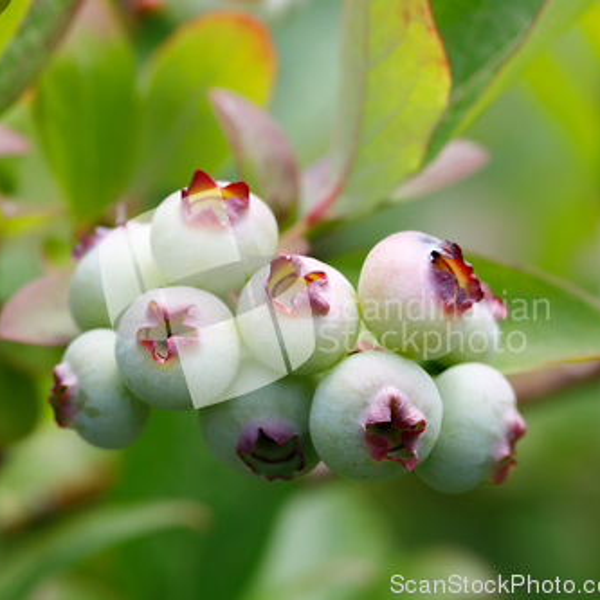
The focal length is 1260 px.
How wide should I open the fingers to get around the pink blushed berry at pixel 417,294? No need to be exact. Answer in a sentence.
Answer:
The physical width of the pink blushed berry at pixel 417,294 comes out to 0.01 m.
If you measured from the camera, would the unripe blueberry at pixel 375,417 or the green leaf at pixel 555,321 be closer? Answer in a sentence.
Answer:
In this photo, of the unripe blueberry at pixel 375,417 and the green leaf at pixel 555,321, the one closer to the camera is the unripe blueberry.
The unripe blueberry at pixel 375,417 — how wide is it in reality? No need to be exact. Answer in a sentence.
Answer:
Side to side, the width of the unripe blueberry at pixel 375,417 is about 0.01 m.
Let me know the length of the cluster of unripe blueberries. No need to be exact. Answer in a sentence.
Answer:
Taking its longest dimension, the cluster of unripe blueberries measures about 0.04 m.
